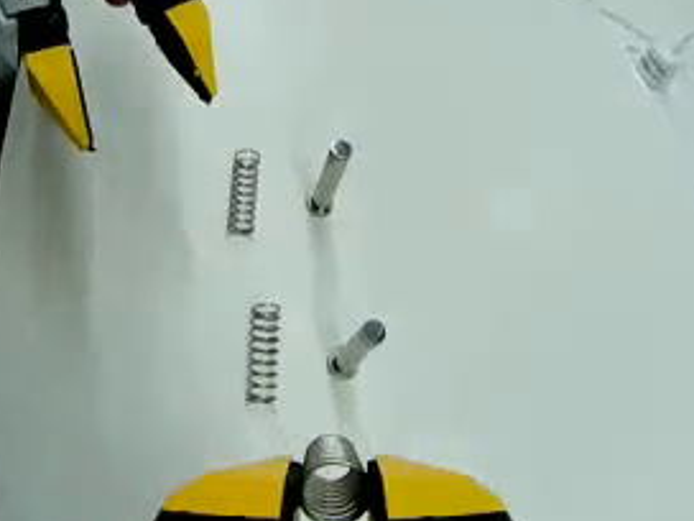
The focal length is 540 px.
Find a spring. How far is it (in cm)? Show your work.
Pixel: (266, 315)
Edges: (261, 402), (266, 302)
Span in pixels = √((266 − 261)² + (402 − 302)²) = 100 px
True span ≈ 5.3 cm
Depth = focal length × true span ÷ span in pixels = 540 × 5.3 ÷ 100 = 28.6 cm
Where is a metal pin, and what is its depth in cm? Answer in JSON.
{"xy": [340, 149], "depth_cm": 27.7}
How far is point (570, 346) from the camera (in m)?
0.31
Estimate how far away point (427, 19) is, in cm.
45.0
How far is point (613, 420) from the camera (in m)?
0.29
